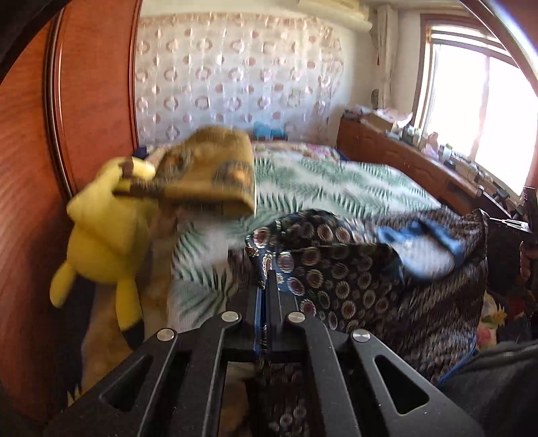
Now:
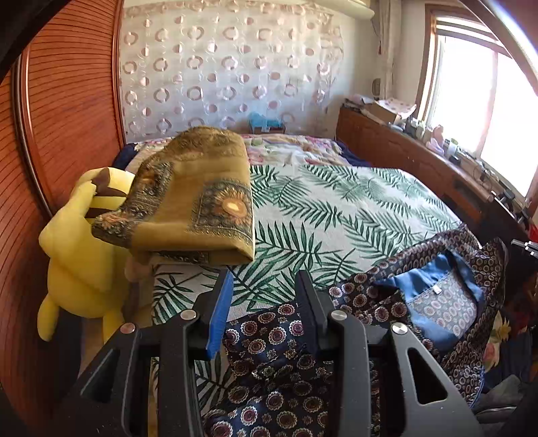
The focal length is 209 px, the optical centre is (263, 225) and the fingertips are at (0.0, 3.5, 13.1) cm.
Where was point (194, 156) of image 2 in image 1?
[210, 146]
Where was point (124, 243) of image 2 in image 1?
[159, 194]
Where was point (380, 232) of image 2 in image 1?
[360, 206]
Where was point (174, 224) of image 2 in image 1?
[197, 184]
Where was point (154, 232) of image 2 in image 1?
[181, 188]
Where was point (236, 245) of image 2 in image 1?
[243, 197]
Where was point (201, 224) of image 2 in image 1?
[217, 184]
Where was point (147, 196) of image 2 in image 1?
[173, 171]
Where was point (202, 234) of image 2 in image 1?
[218, 189]
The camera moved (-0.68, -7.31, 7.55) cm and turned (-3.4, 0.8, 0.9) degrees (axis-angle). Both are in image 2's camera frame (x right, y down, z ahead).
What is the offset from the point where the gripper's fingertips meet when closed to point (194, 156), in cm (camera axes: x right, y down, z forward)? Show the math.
Same point in image 1: (210, 146)
Lens distortion: too large to triangulate
Estimated depth ≈ 31.6 cm
Right of the camera ≈ -11.3 cm
Down from the camera ≈ -11.3 cm
Offset = (right, down, depth) − fingertips = (-11.3, -11.3, 31.6) − (0.0, 3.5, 13.1) = (-11.3, -14.8, 18.5) cm
Between the fingers? no
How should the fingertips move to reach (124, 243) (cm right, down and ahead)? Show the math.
Same point in image 1: (159, 194)
Lens distortion: too large to triangulate
Estimated depth ≈ 18.3 cm
Right of the camera ≈ -14.7 cm
Down from the camera ≈ 1.8 cm
Offset = (right, down, depth) − fingertips = (-14.7, 1.8, 18.3) − (0.0, 3.5, 13.1) = (-14.7, -1.7, 5.2) cm
Between the fingers? no
